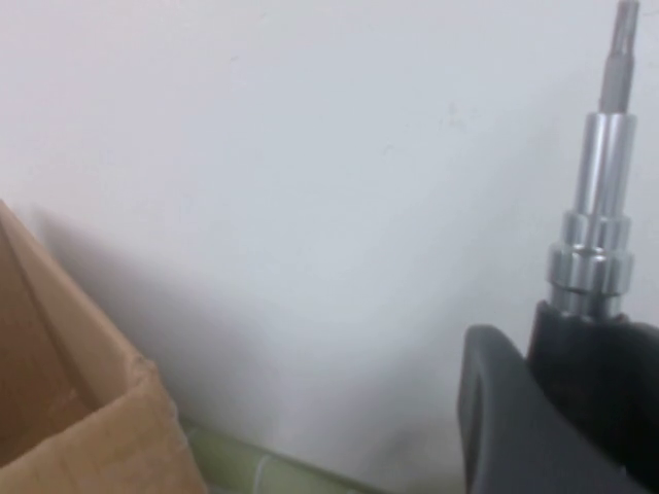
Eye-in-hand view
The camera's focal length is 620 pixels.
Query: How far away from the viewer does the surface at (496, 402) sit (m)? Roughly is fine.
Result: 0.09 m
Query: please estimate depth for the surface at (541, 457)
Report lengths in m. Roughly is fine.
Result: 0.07 m
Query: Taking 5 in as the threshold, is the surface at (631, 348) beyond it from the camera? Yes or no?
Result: no
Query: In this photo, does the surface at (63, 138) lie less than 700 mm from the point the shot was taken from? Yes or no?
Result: yes
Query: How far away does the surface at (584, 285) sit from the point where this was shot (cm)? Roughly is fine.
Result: 12 cm
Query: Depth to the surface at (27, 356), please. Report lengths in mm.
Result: 403 mm
